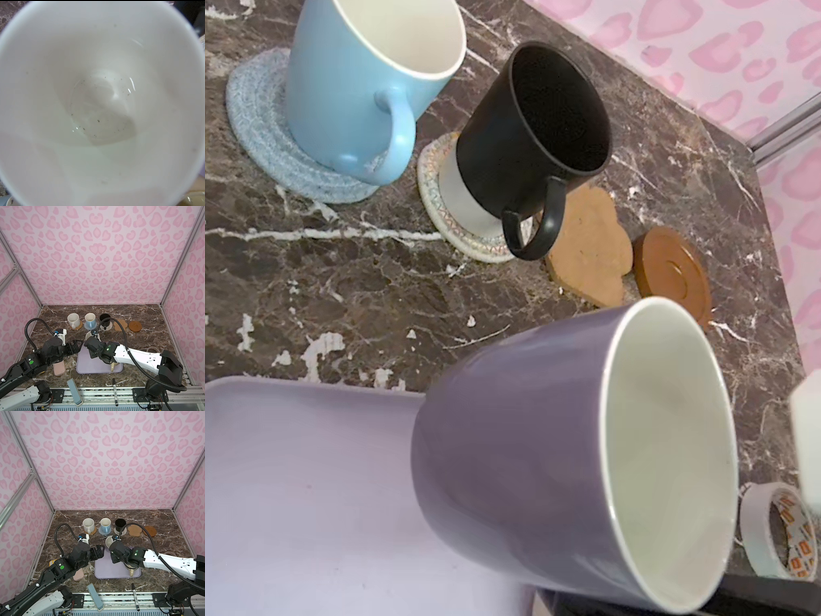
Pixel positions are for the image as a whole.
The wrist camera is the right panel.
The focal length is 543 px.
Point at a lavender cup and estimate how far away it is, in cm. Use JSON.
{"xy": [528, 464], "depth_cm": 15.4}
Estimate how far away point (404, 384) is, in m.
0.350
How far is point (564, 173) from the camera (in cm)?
33.3
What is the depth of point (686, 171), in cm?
65.4
